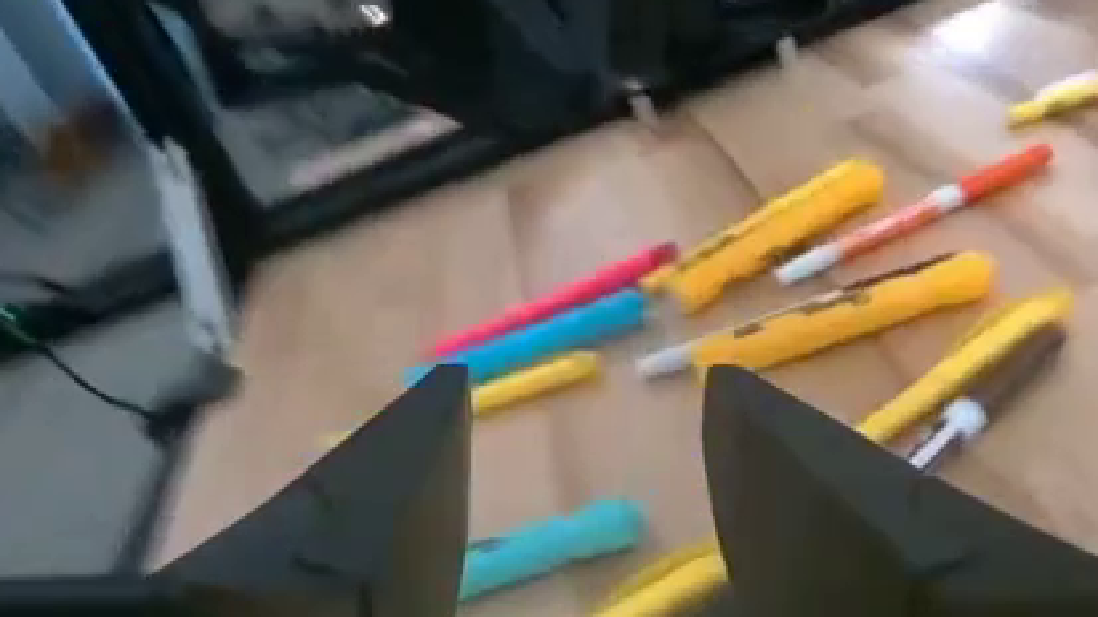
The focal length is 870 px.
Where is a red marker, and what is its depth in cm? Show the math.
Location: (1027, 160)
Edges: (779, 281), (1052, 150)
Size in the image = sqrt((1052 - 779)^2 + (281 - 150)^2) = 303 px
Real size ≈ 13.8 cm
Distance = focal length * real size / size in the image = 870 * 13.8 / 303 = 39.6 cm
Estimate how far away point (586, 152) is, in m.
0.595
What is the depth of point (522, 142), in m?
0.632
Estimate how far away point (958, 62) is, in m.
0.504
